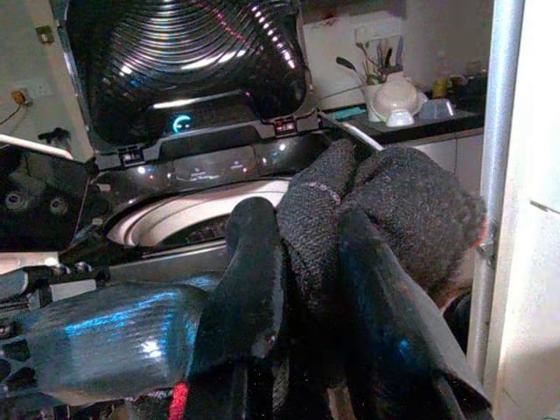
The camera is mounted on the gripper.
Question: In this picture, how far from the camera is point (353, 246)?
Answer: 7.7 centimetres

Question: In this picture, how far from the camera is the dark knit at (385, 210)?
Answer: 9.7 centimetres

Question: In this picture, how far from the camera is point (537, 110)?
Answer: 29.3 centimetres

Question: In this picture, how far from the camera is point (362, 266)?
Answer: 7.0 centimetres

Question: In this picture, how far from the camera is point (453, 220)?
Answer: 10.3 centimetres

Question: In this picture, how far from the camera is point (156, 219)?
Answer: 78.4 centimetres

